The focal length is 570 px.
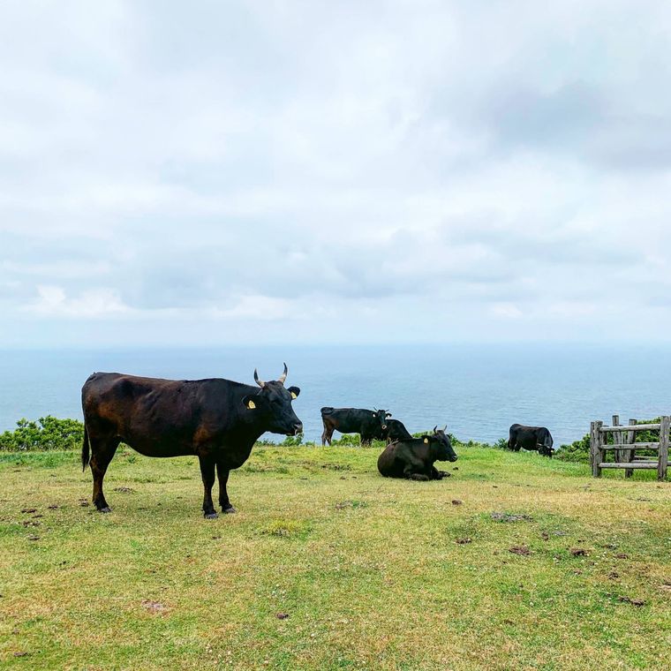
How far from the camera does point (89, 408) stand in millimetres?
10367

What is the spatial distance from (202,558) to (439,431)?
1015 centimetres

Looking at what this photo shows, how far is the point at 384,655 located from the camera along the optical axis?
16.8 feet

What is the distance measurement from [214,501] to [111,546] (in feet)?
10.4

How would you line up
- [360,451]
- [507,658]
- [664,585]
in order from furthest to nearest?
1. [360,451]
2. [664,585]
3. [507,658]

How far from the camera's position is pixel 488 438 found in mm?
68875

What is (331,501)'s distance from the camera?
10953 mm

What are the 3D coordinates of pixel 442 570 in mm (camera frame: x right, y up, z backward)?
(1332, -2921, -7020)

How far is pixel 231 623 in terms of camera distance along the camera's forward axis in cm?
571

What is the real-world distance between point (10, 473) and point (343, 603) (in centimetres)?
1258

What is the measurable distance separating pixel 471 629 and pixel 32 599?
4.70 metres

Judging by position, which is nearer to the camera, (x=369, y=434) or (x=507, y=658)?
(x=507, y=658)

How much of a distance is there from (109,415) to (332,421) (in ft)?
66.0

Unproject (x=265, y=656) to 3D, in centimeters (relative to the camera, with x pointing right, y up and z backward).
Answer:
(-64, -291, -513)

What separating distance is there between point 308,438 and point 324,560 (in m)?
65.7

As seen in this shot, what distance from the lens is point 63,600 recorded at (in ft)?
20.2

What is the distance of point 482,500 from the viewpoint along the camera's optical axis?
11.1 metres

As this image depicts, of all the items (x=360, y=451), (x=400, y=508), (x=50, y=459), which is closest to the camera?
(x=400, y=508)

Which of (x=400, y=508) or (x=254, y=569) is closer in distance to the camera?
(x=254, y=569)

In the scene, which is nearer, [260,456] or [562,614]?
[562,614]

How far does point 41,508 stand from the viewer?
10.0m

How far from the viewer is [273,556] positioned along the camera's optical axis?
24.7 ft

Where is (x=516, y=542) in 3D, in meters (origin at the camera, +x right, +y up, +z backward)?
(2.57, -2.95, -8.05)
